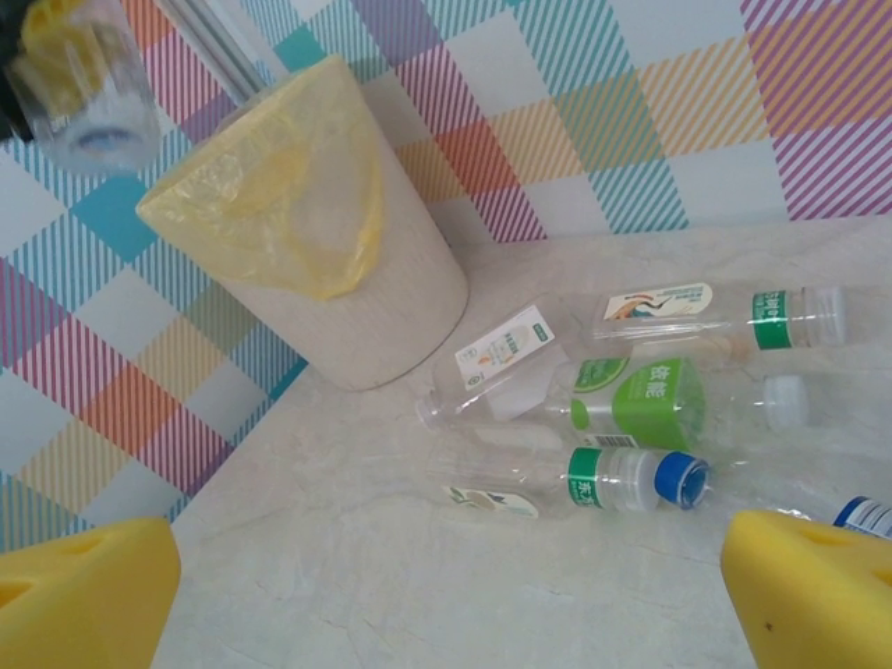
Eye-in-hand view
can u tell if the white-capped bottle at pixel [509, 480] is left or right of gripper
right
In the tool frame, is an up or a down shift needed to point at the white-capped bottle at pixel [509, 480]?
down
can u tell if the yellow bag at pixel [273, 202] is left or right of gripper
left
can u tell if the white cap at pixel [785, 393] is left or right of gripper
right
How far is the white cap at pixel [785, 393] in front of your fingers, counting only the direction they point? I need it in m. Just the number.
0.204
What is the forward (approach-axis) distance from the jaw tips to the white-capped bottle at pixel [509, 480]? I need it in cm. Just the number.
25.3
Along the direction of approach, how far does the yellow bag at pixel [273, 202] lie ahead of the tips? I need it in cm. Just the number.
41.2
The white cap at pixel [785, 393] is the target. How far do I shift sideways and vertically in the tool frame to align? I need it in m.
0.200 right; 0.098 down
